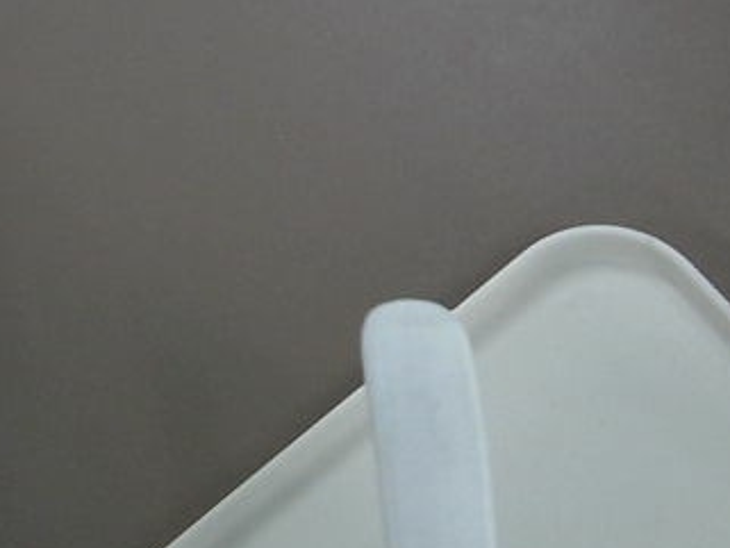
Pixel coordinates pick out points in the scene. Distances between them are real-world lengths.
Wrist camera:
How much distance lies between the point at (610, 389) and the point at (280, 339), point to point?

10.6 cm

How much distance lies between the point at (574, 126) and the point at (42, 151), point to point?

19.4 cm

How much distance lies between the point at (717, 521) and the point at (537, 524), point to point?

5.0 cm

